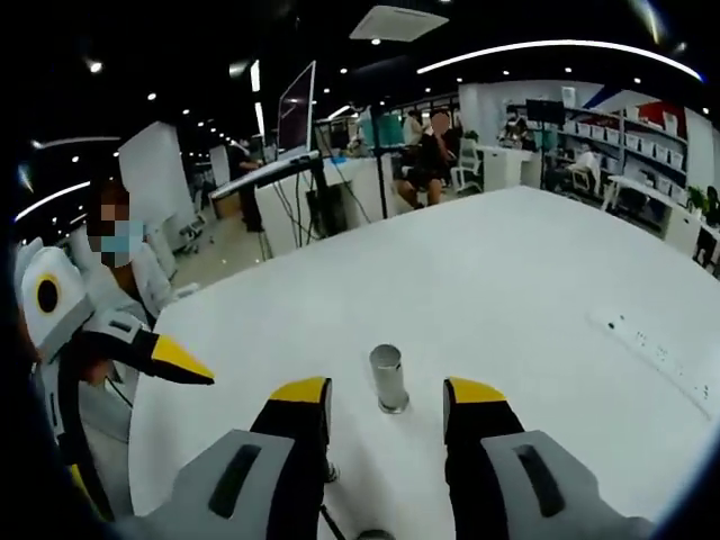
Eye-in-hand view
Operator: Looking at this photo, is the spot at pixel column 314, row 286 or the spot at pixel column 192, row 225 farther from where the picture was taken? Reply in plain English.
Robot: The spot at pixel column 192, row 225 sits farther back.
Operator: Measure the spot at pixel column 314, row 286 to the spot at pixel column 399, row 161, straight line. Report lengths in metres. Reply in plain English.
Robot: approx 2.19 metres
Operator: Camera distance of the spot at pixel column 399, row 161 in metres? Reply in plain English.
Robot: 2.17 metres, roughly.
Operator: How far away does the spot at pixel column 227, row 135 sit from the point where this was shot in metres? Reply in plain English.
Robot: About 3.65 metres.
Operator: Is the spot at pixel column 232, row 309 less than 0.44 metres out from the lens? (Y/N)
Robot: Y.
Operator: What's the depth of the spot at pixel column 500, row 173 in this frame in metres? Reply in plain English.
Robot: Roughly 2.70 metres from the viewpoint.
